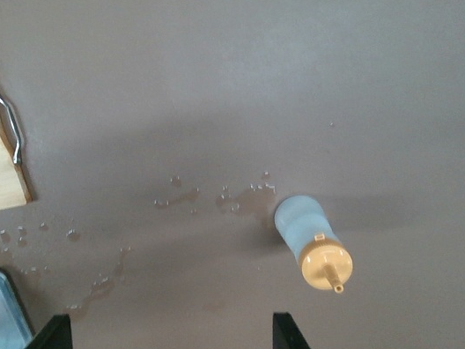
sideways alignment to the bottle at [323, 260] (centimetres; positive means right): 14.6
the bottle at [323, 260] distance from viewpoint (centimetres): 35.6
